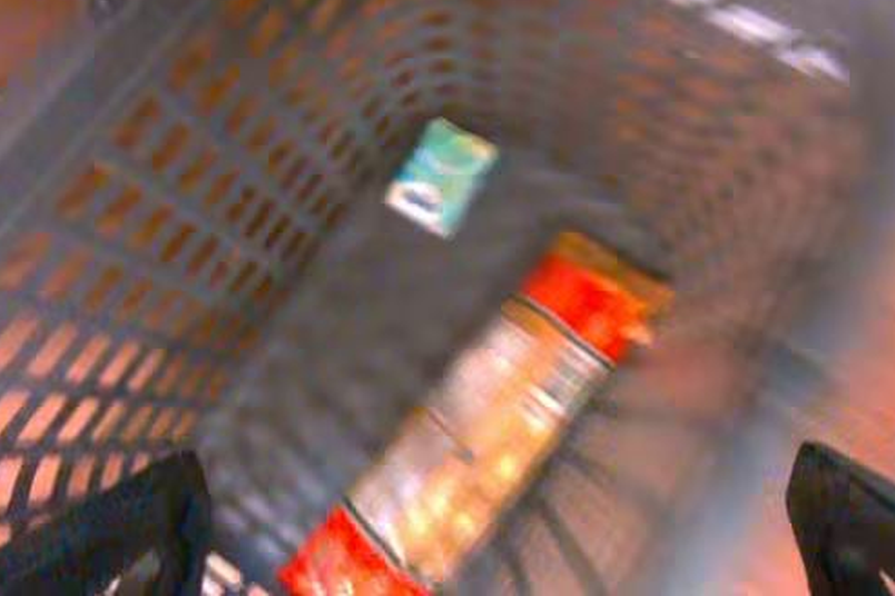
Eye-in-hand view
To get the dark basket at [138, 269] more centred, should the arm rotate the camera a bit left? -> Yes
From the camera's own point of view, is the dark basket at [138, 269] toward its right or left? -> Left
